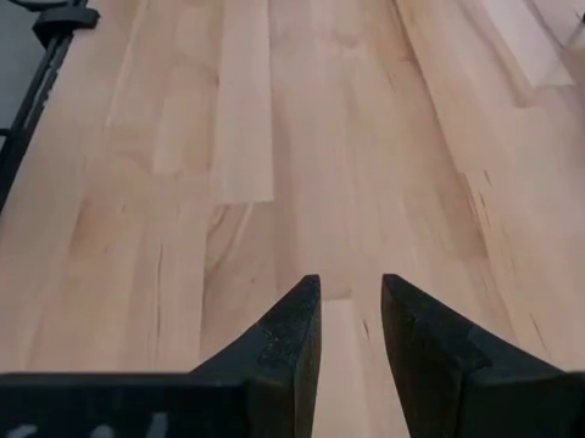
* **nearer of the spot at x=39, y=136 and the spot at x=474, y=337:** The spot at x=474, y=337
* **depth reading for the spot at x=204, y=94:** 35 centimeters
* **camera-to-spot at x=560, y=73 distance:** 34 centimeters
